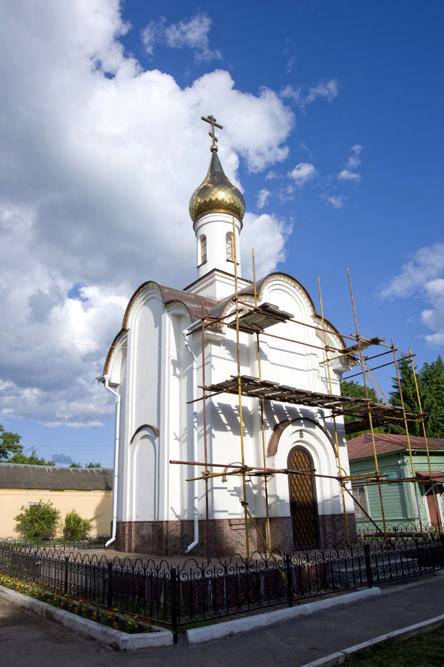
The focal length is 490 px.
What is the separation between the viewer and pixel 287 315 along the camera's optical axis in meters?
11.0

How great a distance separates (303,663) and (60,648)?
2790 mm

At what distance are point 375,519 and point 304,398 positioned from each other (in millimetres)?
9594

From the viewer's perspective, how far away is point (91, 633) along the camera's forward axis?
231 inches

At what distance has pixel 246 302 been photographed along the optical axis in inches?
485

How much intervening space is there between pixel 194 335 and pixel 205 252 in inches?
200

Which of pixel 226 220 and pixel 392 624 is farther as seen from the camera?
pixel 226 220

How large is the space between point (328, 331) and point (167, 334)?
15.2 ft

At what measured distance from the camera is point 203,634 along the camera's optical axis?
18.1ft

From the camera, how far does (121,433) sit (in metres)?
13.9

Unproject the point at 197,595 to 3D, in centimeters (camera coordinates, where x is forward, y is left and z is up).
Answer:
(636, 31, -338)

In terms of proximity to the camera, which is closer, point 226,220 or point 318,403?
point 318,403

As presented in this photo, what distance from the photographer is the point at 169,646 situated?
5.42 m

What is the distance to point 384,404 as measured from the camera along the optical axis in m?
13.4

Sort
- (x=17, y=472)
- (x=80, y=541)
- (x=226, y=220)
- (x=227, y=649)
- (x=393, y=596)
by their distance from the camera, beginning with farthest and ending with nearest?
(x=17, y=472) → (x=80, y=541) → (x=226, y=220) → (x=393, y=596) → (x=227, y=649)

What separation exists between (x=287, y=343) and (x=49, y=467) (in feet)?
64.4

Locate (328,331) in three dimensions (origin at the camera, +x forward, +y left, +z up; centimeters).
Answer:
(1396, -303, 6)

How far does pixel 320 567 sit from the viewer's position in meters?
7.90

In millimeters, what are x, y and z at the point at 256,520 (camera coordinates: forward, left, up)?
(10719, -752, -4061)

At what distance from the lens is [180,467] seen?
11453 mm

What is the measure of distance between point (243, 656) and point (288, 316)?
7.19 metres

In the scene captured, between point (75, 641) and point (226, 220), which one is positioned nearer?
point (75, 641)

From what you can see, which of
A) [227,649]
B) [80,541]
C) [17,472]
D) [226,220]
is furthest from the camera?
[17,472]
